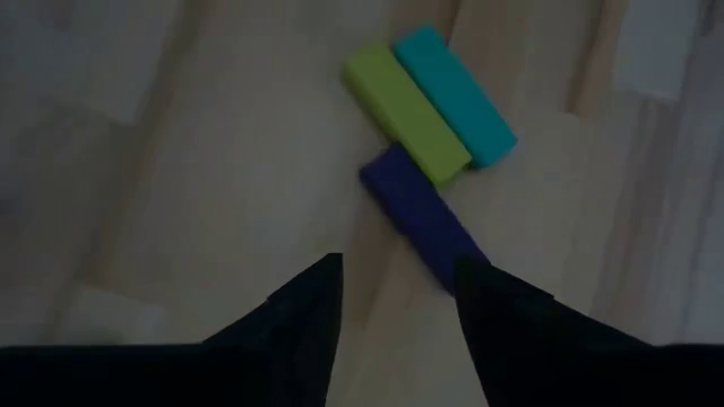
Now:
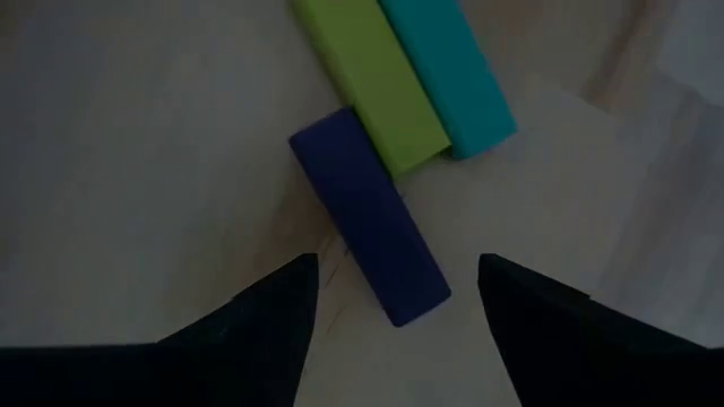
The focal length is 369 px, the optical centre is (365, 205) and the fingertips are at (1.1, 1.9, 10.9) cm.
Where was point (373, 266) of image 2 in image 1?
[432, 252]
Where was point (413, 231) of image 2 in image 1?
[457, 222]
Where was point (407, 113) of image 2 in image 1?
[438, 140]
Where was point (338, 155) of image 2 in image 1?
[395, 176]
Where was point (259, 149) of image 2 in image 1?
[336, 181]
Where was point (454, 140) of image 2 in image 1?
[473, 154]
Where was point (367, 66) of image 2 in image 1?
[404, 112]
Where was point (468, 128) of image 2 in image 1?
[482, 144]
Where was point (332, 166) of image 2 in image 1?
[391, 185]
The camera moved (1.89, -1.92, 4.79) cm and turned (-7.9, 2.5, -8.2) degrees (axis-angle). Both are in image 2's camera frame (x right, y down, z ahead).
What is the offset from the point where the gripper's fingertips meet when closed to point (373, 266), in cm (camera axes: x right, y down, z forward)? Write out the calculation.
Same point in image 1: (432, 252)
Lens distortion: small
Without the rotation = (432, 252) rotated by (7.9, -2.5, 8.2) degrees = (411, 209)
Parallax in y = 209 - 266 = -57 px
Pixels from centre = 209 - 205 = 4 px
Depth = (focal length * move down - pixels from centre * move ahead) / parallax = (369 * (-1.92) - 4 * 4.79) / (-57) = (-708.48 - 19.16) / (-57) = -727.64 / (-57) = 12.8 cm
Right of the camera = (x - centre x) * depth / focal length = (373 - 365) * 12.8 / 369 = 0.3 cm
Down from the camera = (y - centre y) * depth / focal length = (266 - 205) * 12.8 / 369 = 2.1 cm
From the fingertips = (right, down, depth) - fingertips = (0.3, 2.1, 12.8) - (1.1, 1.9, 10.9) = (-0.8, 0.2, 1.9) cm
Between the fingers? no
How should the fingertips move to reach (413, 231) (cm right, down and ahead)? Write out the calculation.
Same point in image 1: (457, 222)
Lens distortion: small
Without the rotation = (457, 222) rotated by (7.9, -2.5, 8.2) degrees = (440, 183)
Parallax in y = 183 - 231 = -48 px
Pixels from centre = 183 - 205 = -22 px
Depth = (focal length * move down - pixels from centre * move ahead) / parallax = (369 * (-1.92) - (-22) * 4.79) / (-48) = (-708.48 - (-105.38)) / (-48) = -603.1 / (-48) = 12.6 cm
Right of the camera = (x - centre x) * depth / focal length = (413 - 365) * 12.6 / 369 = 1.6 cm
Down from the camera = (y - centre y) * depth / focal length = (231 - 205) * 12.6 / 369 = 0.9 cm
From the fingertips = (right, down, depth) - fingertips = (1.6, 0.9, 12.6) - (1.1, 1.9, 10.9) = (0.5, -1.0, 1.7) cm
Between the fingers? no
